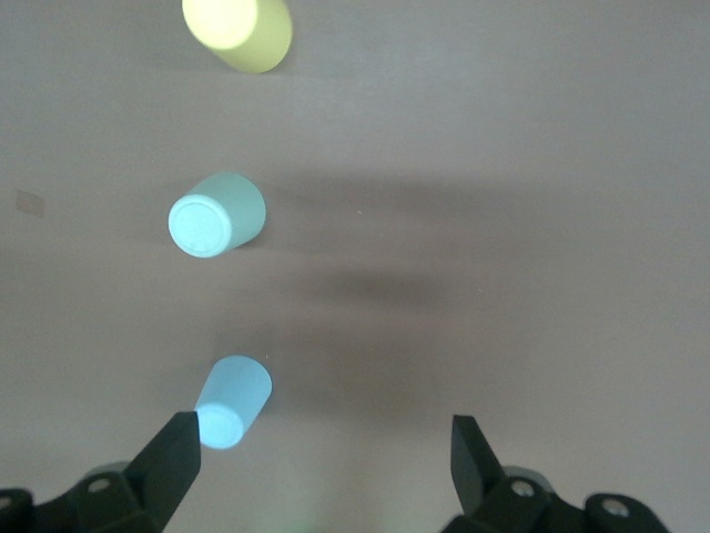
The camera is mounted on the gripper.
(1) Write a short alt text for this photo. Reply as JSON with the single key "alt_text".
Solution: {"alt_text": "Three pastel cups in a rough column on a plain grey surface, with black gripper fingers at the bottom edge"}
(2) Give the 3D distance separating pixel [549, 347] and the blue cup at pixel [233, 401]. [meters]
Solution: 0.348 metres
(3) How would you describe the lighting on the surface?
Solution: Dim and uneven, with soft shadows
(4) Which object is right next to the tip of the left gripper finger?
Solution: A light blue cup is right next to the tip of the left gripper finger.
